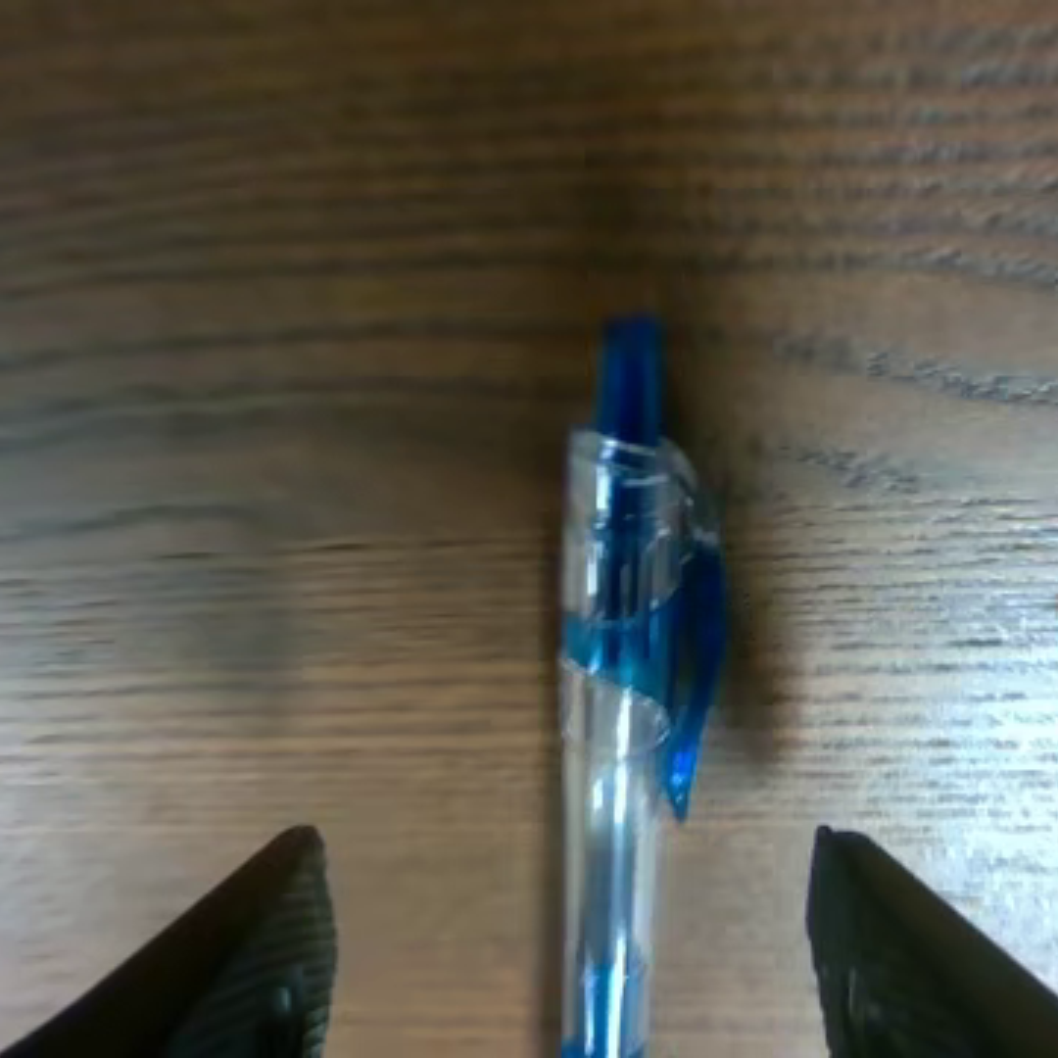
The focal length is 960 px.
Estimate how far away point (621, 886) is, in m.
0.110
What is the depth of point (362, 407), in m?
0.096
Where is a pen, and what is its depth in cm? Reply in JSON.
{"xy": [630, 706], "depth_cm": 10.0}
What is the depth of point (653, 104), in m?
0.083
